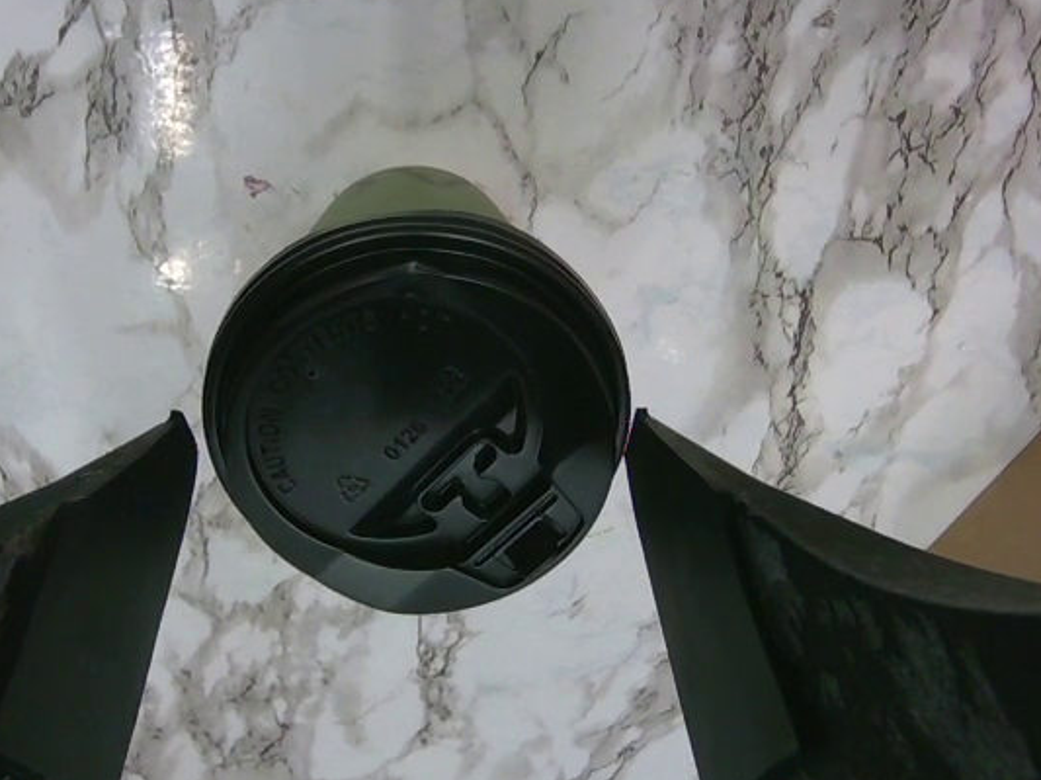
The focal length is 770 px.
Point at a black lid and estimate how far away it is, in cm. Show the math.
Pixel: (418, 384)
Edge pixels: (205, 426), (628, 401)
Apparent size = √((628 − 205)² + (426 − 401)²) = 424 px
Actual size ≈ 8.5 cm
Distance = focal length × actual size / apparent size = 770 × 8.5 / 424 = 15.4 cm
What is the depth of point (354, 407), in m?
0.15
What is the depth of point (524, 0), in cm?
22.7
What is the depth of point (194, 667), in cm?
34.0
